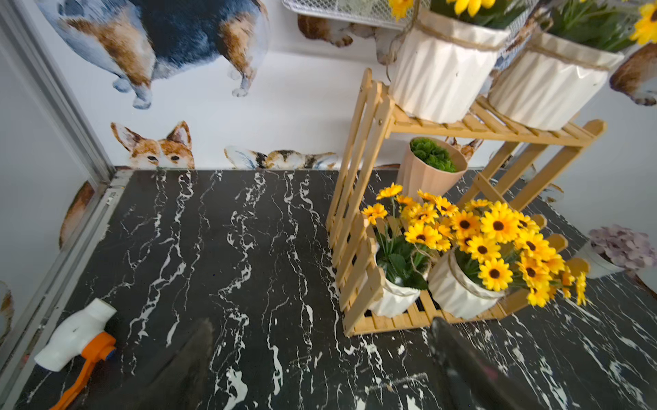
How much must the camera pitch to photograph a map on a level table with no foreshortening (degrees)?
45°
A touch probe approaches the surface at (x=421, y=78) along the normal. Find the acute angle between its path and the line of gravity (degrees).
90°
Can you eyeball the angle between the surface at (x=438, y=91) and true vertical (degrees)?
1°
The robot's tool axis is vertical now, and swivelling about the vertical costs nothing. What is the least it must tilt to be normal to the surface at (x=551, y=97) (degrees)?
88°
